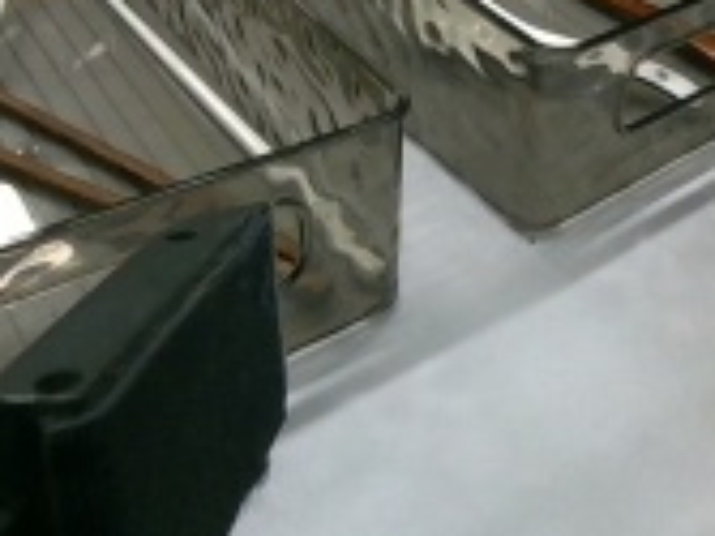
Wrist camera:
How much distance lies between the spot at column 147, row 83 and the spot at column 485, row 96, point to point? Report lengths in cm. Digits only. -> 14.9
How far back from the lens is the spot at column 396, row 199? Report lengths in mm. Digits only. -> 265
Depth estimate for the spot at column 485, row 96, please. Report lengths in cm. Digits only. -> 29.6
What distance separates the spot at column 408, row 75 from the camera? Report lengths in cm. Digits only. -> 33.3
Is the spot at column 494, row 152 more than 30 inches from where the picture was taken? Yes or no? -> No.
